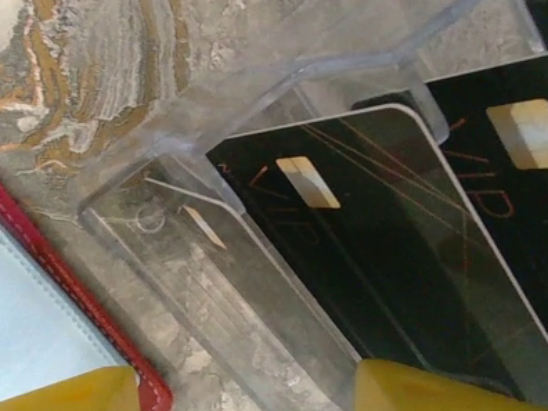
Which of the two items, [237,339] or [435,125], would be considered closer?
[435,125]

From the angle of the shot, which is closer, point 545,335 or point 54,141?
point 545,335

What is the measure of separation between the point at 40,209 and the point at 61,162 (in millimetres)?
13

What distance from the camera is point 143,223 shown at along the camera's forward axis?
0.438ft

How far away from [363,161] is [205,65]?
0.063 m

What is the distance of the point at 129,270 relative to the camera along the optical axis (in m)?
0.136

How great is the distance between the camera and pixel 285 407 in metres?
0.161

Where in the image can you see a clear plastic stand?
(199, 252)

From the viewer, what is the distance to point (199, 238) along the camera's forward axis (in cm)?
13.7

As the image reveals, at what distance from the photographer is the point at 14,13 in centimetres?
11.2

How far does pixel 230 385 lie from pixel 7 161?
0.085 meters

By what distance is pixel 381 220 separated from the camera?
0.083m

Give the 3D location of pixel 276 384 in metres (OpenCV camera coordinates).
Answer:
(0.000, 0.051, 0.158)

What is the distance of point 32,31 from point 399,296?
0.308ft

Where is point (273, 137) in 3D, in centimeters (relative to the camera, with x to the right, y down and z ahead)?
(0.0, -1.1, 8.4)

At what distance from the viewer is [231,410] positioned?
0.157 m

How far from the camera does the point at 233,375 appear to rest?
0.503 ft

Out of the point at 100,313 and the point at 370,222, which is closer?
the point at 370,222
